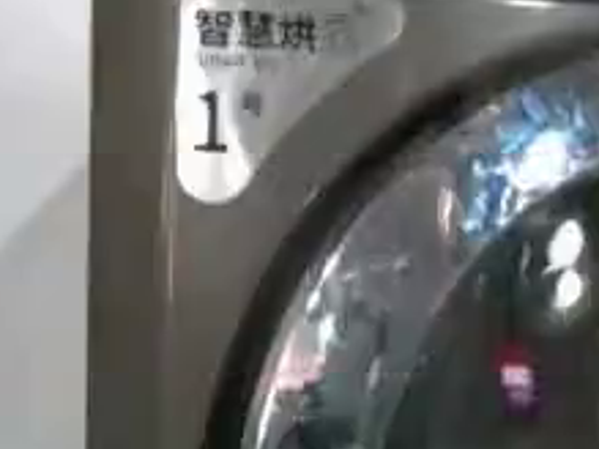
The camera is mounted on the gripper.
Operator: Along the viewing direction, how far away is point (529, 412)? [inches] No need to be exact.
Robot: 20 inches
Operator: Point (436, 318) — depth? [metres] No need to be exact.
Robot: 0.48 metres
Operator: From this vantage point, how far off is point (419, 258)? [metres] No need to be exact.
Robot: 0.48 metres
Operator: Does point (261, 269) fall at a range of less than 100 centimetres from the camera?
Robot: yes
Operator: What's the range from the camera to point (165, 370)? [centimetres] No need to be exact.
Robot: 47 centimetres
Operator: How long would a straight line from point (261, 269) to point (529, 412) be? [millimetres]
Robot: 181 millimetres
